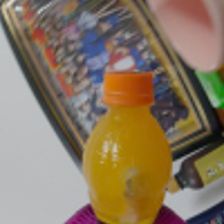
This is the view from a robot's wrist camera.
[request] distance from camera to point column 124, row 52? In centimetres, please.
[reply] 40.7 cm
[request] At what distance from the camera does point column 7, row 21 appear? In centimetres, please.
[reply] 43.4 cm
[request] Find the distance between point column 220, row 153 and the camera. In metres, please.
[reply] 0.336 m
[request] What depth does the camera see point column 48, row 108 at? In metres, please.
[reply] 0.456 m
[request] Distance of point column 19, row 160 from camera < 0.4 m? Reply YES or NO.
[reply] NO
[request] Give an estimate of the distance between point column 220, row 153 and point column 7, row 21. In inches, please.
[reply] 23.9 in
